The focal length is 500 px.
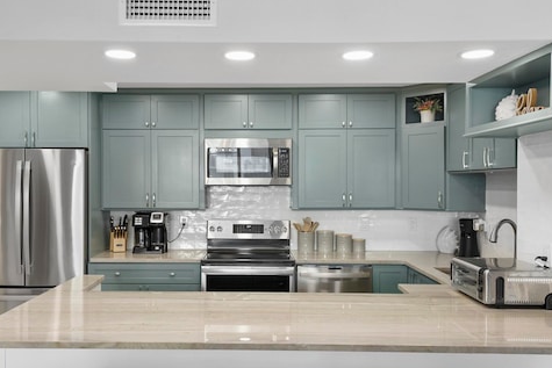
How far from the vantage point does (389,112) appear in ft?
14.5

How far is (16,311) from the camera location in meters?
2.16

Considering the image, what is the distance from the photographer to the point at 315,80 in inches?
99.0

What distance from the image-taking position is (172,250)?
4.55 meters

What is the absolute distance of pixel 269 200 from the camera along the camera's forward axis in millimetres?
4665

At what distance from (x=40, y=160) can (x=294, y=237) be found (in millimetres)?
2272

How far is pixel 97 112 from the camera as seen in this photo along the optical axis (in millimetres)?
4187

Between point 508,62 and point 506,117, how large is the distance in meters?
0.31

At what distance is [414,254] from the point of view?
14.6ft

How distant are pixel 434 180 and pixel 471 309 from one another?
6.65 ft

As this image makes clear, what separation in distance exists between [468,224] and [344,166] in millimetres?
1117

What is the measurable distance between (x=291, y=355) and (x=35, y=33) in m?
1.59

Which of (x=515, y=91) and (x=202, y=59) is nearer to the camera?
(x=202, y=59)

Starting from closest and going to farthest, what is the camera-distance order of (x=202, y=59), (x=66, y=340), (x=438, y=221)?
(x=66, y=340)
(x=202, y=59)
(x=438, y=221)

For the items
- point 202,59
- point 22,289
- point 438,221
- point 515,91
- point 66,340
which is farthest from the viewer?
point 438,221

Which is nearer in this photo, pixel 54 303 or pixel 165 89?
pixel 54 303

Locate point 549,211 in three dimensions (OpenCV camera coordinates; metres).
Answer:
(1.31, 0.14, 2.48)

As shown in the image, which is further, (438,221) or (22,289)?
(438,221)

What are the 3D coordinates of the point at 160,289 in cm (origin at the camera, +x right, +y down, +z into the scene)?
(-93, 85, 396)

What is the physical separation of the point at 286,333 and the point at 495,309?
1.06 metres

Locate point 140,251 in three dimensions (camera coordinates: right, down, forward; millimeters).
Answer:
(-1198, 594, 4339)

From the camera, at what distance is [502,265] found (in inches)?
98.2

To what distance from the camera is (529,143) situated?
8.67 ft
